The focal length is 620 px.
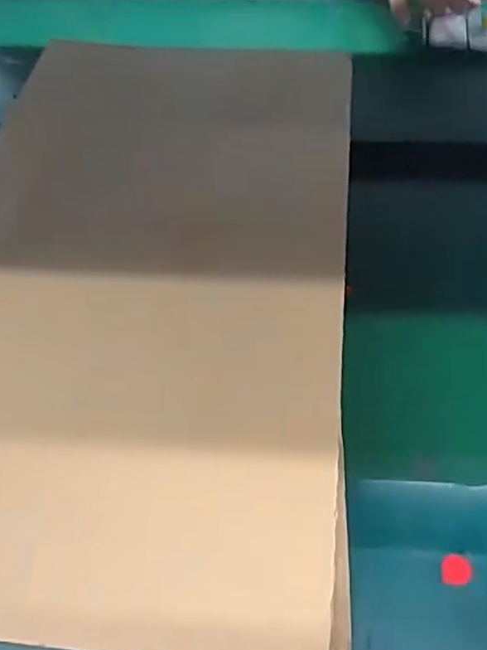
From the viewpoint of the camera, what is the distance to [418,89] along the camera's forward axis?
756 millimetres

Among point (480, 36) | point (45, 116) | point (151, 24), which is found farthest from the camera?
point (151, 24)

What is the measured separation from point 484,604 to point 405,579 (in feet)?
0.145

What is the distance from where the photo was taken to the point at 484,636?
1.092ft

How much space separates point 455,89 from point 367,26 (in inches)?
5.55

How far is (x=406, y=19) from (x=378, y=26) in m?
0.142

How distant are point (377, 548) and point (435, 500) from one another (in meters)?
0.047

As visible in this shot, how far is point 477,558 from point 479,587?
15mm

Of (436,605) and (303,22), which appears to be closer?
(436,605)

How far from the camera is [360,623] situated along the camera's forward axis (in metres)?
0.338

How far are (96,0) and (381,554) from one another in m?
0.708

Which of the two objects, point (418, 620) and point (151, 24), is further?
point (151, 24)

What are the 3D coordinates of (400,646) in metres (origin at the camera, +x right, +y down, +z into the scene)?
(0.084, 0.172, 0.332)

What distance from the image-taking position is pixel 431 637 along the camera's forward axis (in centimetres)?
33.4

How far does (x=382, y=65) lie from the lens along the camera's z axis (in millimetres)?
737

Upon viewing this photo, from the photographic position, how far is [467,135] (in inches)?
31.27

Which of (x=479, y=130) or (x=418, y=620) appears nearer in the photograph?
(x=418, y=620)

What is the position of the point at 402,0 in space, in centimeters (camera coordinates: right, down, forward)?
(17.1, -35.0, 65.1)

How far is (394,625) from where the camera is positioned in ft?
1.108

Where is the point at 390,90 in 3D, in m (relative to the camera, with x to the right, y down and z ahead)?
(0.184, -0.292, 0.757)

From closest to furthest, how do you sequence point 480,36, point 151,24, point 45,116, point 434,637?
point 434,637
point 45,116
point 480,36
point 151,24

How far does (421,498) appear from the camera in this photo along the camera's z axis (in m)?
0.373

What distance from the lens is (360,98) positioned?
76.0cm
